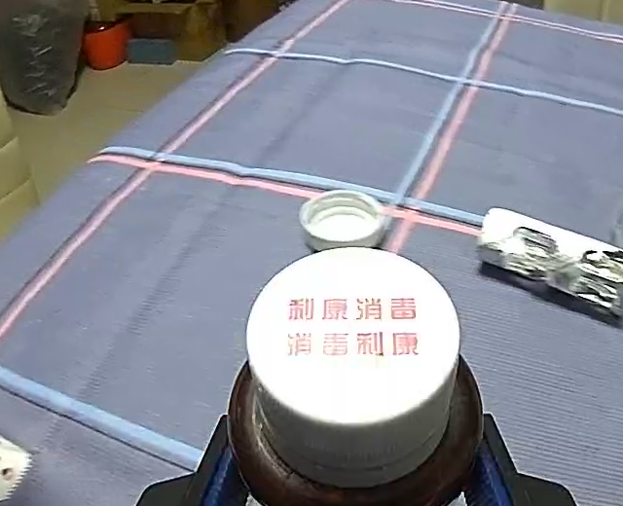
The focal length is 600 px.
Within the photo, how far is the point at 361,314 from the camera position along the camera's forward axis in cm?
8.1

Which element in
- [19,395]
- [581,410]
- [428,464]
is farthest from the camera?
[19,395]

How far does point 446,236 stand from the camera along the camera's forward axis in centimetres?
30.1

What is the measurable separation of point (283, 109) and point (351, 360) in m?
0.349

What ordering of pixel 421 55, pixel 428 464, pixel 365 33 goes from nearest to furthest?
pixel 428 464 → pixel 421 55 → pixel 365 33

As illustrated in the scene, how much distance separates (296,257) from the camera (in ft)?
0.970

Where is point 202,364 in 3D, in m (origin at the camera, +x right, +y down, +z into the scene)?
(-0.046, 0.047, 0.250)

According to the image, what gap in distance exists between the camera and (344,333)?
0.261ft

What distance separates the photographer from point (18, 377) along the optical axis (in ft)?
0.814

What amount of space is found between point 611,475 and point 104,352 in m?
0.220

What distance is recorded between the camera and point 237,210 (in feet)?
1.066

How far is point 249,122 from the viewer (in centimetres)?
39.6

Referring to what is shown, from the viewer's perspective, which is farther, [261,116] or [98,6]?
[98,6]

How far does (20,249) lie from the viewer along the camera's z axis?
316 millimetres

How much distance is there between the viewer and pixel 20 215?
2.333 ft

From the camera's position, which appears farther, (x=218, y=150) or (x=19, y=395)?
(x=218, y=150)

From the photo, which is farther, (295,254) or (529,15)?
(529,15)

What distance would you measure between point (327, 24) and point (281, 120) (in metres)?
0.180

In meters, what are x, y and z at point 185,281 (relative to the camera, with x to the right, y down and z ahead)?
(-0.061, 0.013, 0.287)

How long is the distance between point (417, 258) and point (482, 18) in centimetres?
35.0

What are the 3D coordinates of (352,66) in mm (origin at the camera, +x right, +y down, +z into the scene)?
(31, -146, 454)

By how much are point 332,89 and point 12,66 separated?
84.80 inches

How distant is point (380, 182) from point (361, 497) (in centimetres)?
26.5
